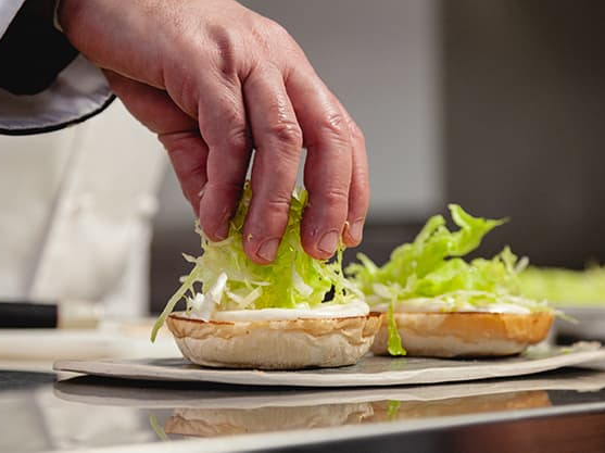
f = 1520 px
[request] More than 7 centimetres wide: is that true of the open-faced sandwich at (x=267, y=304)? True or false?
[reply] True.
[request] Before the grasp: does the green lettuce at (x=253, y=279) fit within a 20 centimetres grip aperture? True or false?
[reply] True.
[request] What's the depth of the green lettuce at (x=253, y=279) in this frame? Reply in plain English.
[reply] The depth of the green lettuce at (x=253, y=279) is 77.2 centimetres.
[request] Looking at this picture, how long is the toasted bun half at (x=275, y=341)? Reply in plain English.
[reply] The overall length of the toasted bun half at (x=275, y=341) works out to 9.4 centimetres.
